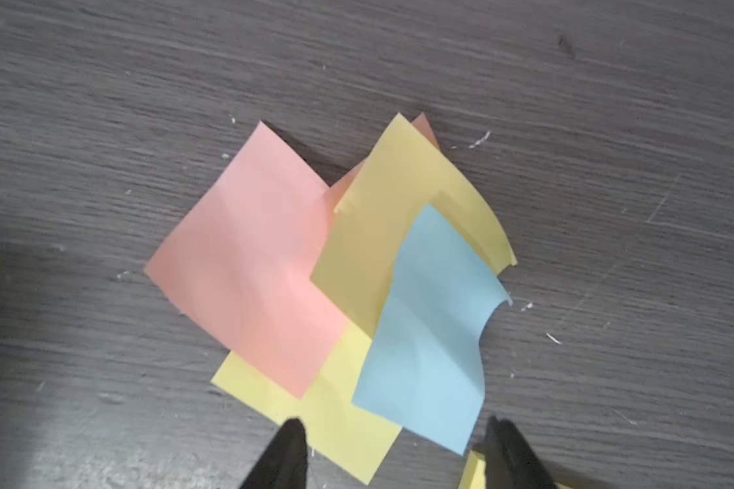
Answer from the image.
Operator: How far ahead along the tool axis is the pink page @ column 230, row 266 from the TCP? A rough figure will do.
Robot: ~8 centimeters
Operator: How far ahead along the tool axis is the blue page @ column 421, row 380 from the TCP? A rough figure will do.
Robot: ~5 centimeters
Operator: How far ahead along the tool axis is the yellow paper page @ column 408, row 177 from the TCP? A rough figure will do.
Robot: ~9 centimeters
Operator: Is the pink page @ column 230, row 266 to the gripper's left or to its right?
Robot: left
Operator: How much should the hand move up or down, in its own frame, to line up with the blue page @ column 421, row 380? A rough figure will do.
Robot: down 4 centimeters
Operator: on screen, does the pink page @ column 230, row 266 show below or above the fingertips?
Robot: above
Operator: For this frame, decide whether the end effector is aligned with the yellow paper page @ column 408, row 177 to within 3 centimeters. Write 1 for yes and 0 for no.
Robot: 1
